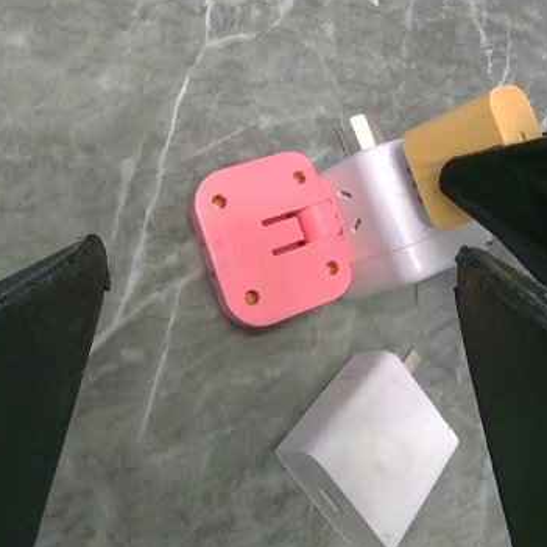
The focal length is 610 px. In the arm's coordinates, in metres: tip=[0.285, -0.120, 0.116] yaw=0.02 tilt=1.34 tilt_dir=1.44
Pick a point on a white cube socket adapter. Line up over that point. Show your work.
White cube socket adapter: pixel (370, 449)
Going straight down, the gripper lands at: (139, 323)
Gap right in the picture ~ 0.085 m
Gap up in the picture ~ -0.043 m
Picture right, in the arm's axes = (cos(yaw), sin(yaw)) = (cos(0.02), sin(0.02)) = (1.000, 0.020)
Picture up, in the arm's axes = (-sin(yaw), cos(yaw)) = (-0.020, 1.000)
Move = gap right * picture right + gap up * picture up = 0.085 * (1.000, 0.020) + (-0.043) * (-0.020, 1.000) = (0.086, -0.041) m
New position = tip + move = (0.285, -0.120) + (0.086, -0.041) = (0.371, -0.161) m
Distance to move = sqrt(0.086**2 + (-0.041)**2) = 0.095 m
Lined up before moving (within 0.02 m)? 0.095 >= 0.02, so no
